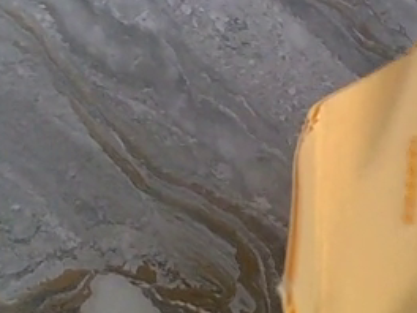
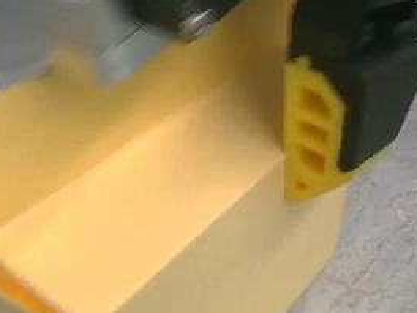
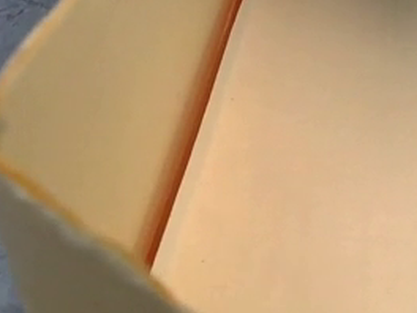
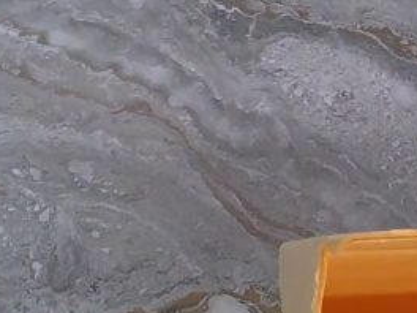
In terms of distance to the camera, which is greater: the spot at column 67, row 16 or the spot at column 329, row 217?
spot at column 67, row 16

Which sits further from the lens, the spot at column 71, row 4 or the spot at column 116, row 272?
spot at column 71, row 4

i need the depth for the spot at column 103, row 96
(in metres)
0.249

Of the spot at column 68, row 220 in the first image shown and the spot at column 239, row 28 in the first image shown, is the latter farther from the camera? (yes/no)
yes

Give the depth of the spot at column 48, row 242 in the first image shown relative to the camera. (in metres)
0.151

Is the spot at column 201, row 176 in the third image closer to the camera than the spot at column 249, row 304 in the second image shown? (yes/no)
yes

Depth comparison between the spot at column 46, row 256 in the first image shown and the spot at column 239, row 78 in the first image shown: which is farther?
spot at column 239, row 78 in the first image shown

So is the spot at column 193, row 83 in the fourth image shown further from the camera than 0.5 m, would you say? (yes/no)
no

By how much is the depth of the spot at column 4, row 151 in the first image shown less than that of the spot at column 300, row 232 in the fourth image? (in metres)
0.070

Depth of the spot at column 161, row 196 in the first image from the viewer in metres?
0.172

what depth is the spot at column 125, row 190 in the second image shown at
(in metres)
0.181

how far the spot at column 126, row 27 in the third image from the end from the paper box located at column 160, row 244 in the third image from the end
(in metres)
0.065

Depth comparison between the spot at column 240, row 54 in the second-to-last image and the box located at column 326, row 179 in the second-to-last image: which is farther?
spot at column 240, row 54 in the second-to-last image

